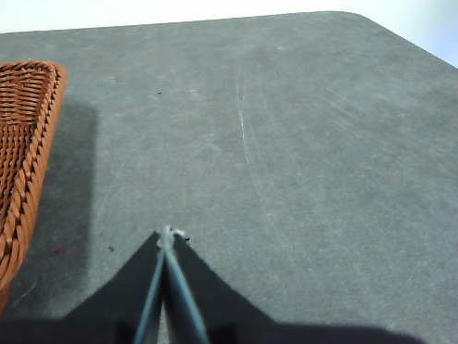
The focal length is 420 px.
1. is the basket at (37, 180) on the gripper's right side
nope
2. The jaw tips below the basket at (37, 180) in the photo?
yep
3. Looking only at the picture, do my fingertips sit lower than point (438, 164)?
yep
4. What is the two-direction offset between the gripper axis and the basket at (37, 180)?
3.1 in to the left, 1.2 in down
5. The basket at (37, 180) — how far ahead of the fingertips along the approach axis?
approximately 4.5 in
